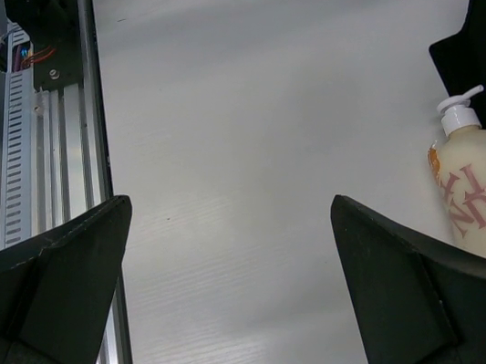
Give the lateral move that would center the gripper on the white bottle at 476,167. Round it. 21 centimeters right
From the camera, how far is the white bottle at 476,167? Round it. 30 centimeters
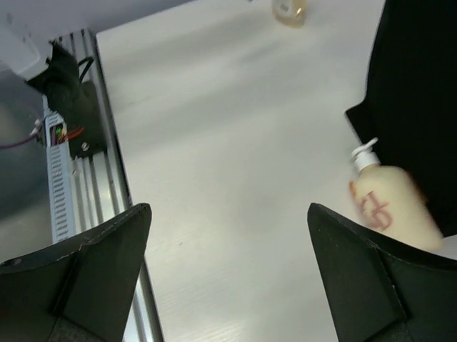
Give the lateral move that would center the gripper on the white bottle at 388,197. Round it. 21 centimeters right
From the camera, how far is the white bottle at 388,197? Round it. 36 centimeters
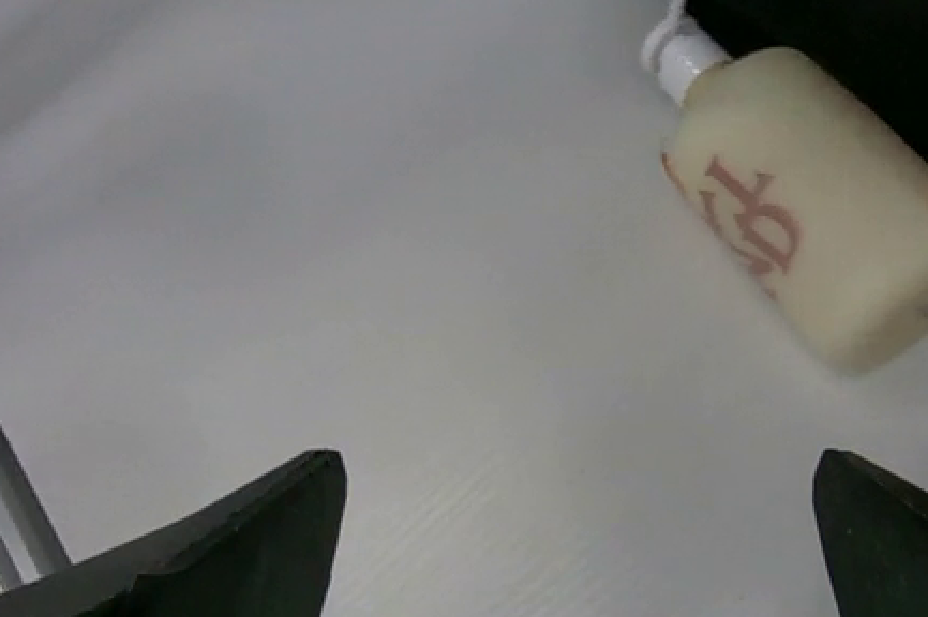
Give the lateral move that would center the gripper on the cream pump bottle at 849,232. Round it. 9 centimeters right
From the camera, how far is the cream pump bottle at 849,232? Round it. 29 centimeters
